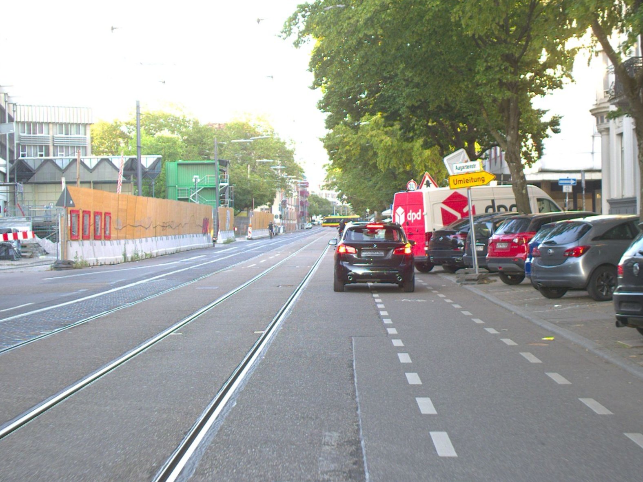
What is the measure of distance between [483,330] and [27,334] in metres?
6.45

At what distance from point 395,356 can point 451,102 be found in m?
25.2

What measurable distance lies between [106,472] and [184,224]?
70322mm

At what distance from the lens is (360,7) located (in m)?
36.1

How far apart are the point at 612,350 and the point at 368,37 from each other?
1743 cm

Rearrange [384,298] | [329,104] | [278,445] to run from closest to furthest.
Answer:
1. [278,445]
2. [384,298]
3. [329,104]

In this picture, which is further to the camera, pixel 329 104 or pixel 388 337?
pixel 329 104

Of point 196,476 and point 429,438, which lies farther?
point 429,438

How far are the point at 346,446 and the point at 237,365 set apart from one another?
5449 millimetres

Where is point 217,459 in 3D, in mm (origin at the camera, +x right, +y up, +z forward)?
(-674, -1404, 9029)

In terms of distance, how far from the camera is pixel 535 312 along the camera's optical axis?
2292cm

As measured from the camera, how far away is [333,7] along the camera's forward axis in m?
35.2

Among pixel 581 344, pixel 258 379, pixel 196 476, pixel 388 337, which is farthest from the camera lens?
pixel 388 337

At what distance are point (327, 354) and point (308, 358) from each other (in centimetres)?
43

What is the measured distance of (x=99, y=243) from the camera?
177 feet

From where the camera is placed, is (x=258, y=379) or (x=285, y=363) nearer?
(x=258, y=379)

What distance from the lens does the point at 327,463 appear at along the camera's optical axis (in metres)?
8.94

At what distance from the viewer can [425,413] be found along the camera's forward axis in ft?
37.1

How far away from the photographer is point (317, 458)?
9067 millimetres

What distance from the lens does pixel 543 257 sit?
25411mm

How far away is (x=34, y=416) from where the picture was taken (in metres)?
11.2

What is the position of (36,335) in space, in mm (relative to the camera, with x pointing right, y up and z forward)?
(-3937, -1299, 19292)

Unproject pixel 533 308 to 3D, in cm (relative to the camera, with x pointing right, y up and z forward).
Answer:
(366, -116, 2423)
